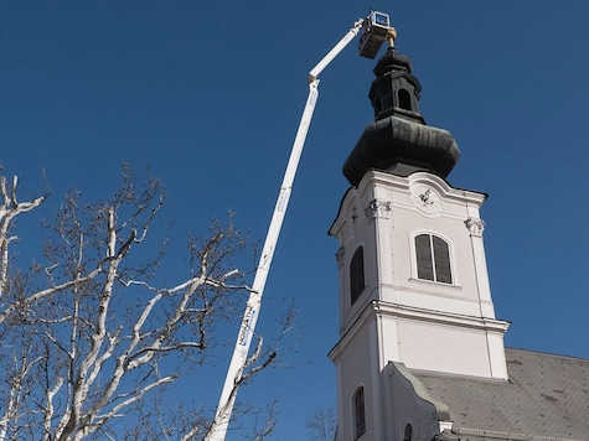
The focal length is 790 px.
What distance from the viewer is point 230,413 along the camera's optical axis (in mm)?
10924

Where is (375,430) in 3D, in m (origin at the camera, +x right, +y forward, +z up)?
(2.25, 21.94, -5.87)

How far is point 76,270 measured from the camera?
11041 mm

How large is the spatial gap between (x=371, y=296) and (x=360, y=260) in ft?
7.21

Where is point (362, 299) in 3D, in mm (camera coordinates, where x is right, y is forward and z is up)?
(2193, 25251, -2530)

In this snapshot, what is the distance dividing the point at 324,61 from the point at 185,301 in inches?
973

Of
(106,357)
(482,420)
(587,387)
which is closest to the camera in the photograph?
(106,357)

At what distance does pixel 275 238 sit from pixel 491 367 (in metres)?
7.75

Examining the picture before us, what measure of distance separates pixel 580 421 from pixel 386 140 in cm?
1159

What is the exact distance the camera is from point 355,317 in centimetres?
2528

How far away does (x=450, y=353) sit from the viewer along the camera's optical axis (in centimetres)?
2350

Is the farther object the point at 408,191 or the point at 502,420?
the point at 408,191

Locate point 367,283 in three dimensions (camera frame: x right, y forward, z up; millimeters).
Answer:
(2342, 25142, -2004)

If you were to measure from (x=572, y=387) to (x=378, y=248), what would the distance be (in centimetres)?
722

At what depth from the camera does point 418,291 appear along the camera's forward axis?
24465 millimetres

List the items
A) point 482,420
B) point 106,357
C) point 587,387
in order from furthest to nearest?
point 587,387, point 482,420, point 106,357

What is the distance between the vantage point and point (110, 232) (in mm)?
11279

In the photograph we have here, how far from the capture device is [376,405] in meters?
22.1

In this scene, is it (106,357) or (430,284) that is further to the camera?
(430,284)

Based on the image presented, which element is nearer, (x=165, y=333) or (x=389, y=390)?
(x=165, y=333)

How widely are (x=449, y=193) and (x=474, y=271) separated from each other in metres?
3.04

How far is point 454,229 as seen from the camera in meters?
26.5

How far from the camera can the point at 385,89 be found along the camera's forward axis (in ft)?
102
